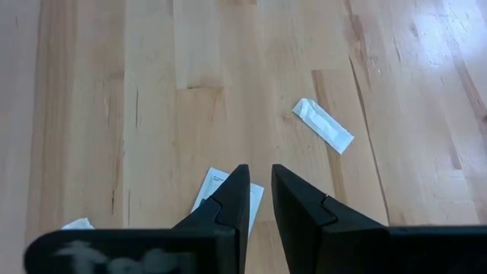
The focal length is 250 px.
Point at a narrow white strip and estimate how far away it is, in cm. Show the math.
Location: (323, 124)
Edge pixels: (297, 102), (347, 146)
Size in pixels = sqrt((347 - 297)**2 + (146 - 102)**2) = 67 px
Actual size ~ 6.2 cm
Distance = focal length * actual size / size in pixels = 250 * 6.2 / 67 = 23.1 cm
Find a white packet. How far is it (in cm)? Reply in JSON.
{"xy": [212, 183], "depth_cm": 20.7}
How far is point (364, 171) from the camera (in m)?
0.22
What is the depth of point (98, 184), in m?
0.20
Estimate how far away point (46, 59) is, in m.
0.22
